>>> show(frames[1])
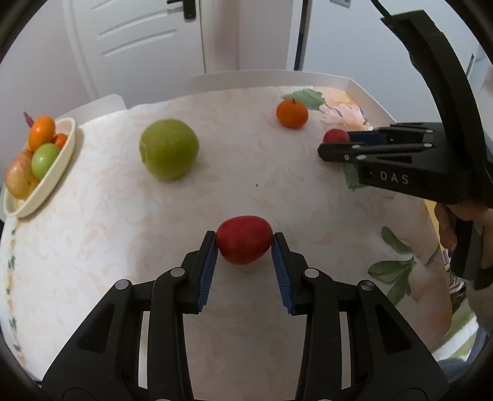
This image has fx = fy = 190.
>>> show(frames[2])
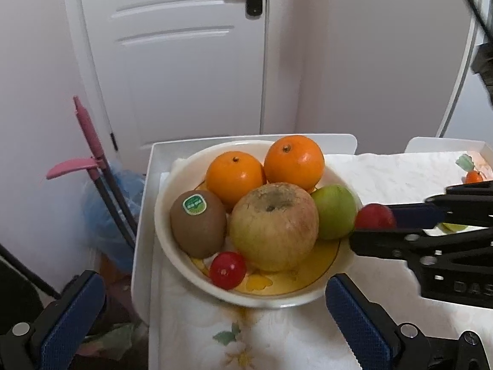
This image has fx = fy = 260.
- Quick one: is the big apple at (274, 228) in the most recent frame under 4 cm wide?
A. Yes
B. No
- B. No
